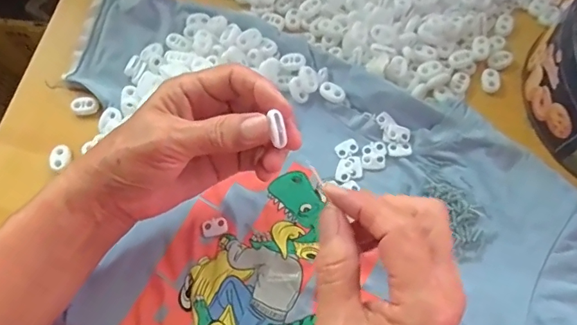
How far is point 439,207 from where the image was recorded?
234 millimetres

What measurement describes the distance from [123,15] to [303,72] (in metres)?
0.176

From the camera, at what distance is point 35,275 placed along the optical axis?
0.269m

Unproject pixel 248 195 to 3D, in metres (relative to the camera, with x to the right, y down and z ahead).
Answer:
(-0.031, 0.026, 0.342)

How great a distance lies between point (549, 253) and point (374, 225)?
188mm

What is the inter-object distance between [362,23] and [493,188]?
0.572 feet

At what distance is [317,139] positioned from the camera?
0.360 m

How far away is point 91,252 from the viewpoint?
28.8 cm

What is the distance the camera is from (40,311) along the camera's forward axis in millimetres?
277

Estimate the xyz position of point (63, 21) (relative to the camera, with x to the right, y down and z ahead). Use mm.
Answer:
(-206, -129, 403)

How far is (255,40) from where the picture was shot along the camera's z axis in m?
0.376

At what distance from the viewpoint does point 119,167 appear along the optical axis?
26.1 cm

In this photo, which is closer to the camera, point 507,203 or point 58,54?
point 507,203

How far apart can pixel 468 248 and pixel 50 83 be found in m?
0.368

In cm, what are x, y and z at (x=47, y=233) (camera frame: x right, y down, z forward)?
(-14.7, 4.3, 26.9)

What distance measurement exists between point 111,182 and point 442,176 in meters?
0.243

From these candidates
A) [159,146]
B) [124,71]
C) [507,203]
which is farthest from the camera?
[124,71]

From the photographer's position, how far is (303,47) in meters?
0.378

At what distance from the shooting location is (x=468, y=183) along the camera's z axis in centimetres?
34.3

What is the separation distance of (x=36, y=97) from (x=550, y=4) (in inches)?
18.35

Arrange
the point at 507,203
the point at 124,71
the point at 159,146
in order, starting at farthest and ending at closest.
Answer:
the point at 124,71 → the point at 507,203 → the point at 159,146

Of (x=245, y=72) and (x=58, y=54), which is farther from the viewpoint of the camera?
(x=58, y=54)

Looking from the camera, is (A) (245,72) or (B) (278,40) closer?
(A) (245,72)
